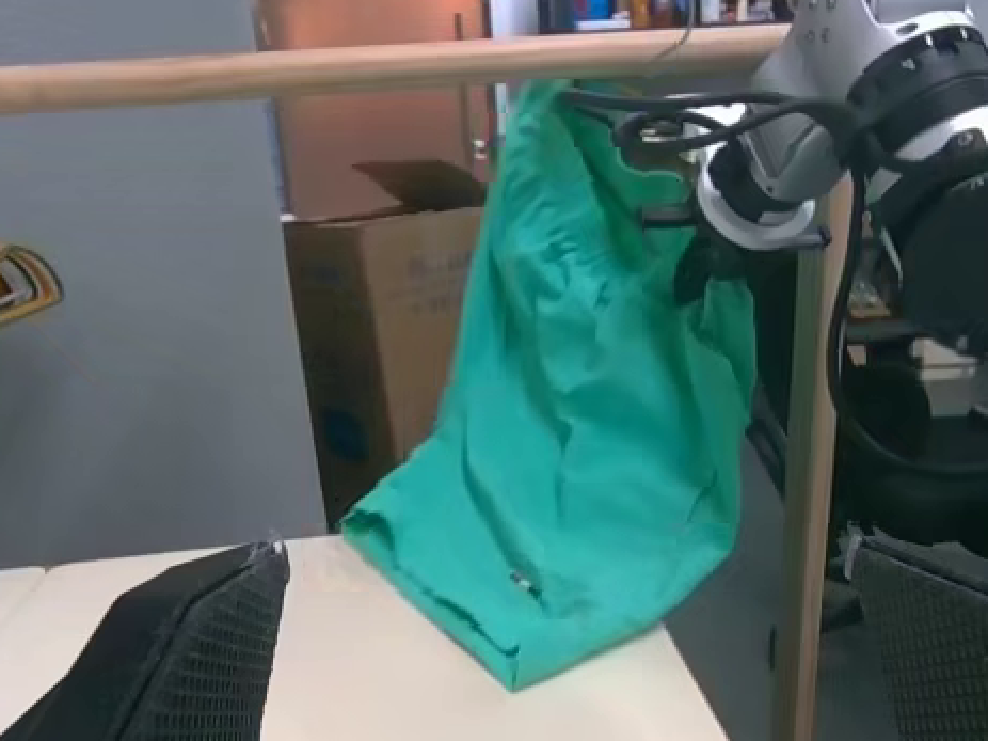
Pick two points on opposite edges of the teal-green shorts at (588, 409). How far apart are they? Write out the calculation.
True span ≈ 27.3 cm
Edges: (483, 664), (682, 184)
Span in the image = √((682 − 483)² + (664 − 184)²) = 520 px
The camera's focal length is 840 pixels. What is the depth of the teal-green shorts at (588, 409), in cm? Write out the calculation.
Depth = focal length × true span ÷ span in the image = 840 × 27.3 ÷ 520 = 44.1 cm
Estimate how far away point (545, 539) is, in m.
0.480
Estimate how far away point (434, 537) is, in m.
0.499
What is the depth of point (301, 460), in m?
0.849
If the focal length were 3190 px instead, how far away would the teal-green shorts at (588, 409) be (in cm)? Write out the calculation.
Depth = focal length × true span ÷ span in the image = 3190 × 27.3 ÷ 520 = 167.5 cm
